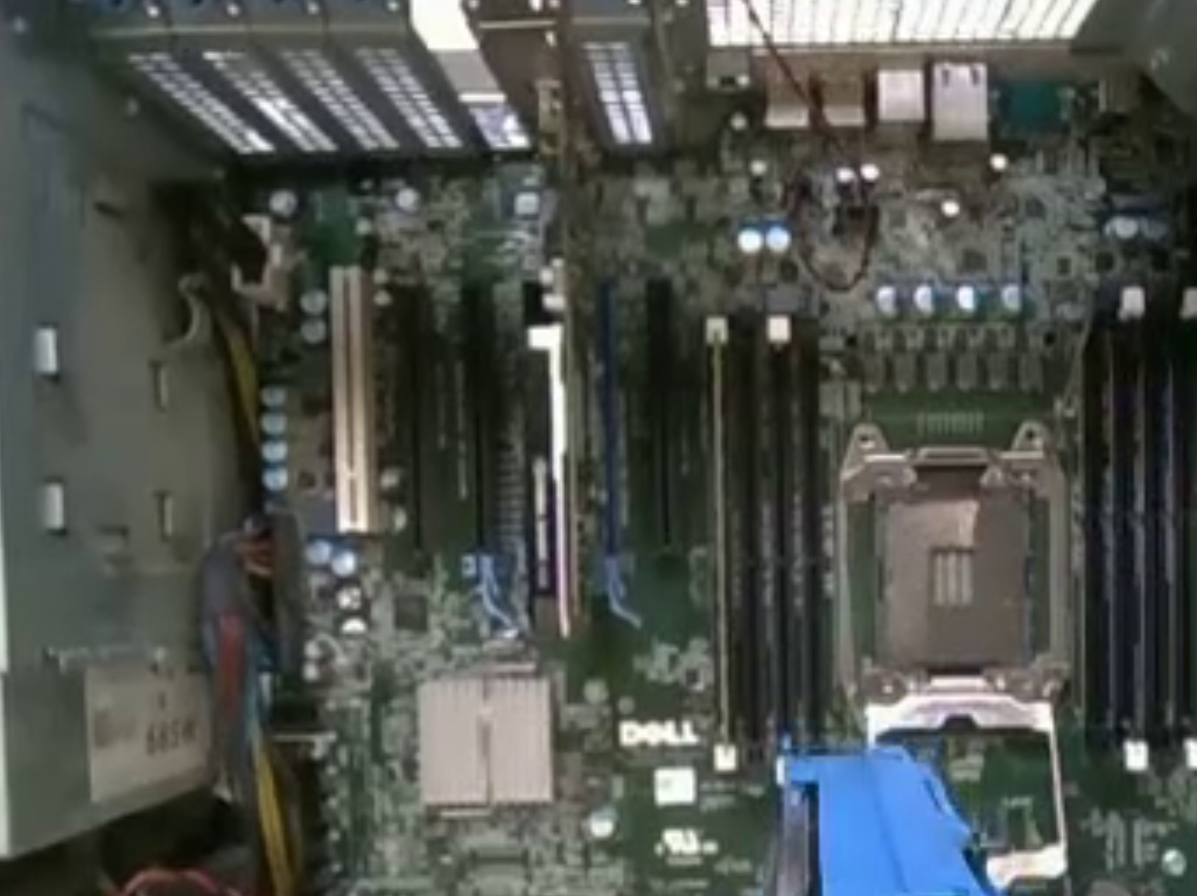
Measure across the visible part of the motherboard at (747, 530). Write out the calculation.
Actual size: about 24.7 cm
Endpoints: (725, 129), (766, 867)
Size in the image = sqrt((766 - 725)^2 + (867 - 129)^2) = 739 px
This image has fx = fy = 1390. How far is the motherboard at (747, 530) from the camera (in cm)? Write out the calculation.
Distance from the camera = focal length * actual size / size in the image = 1390 * 24.7 / 739 = 46.5 cm
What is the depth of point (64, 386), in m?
0.351
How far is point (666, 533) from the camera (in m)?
0.465
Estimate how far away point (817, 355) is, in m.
0.460
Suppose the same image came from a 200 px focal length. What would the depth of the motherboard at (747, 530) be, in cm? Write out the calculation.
Distance from the camera = focal length * actual size / size in the image = 200 * 24.7 / 739 = 6.7 cm
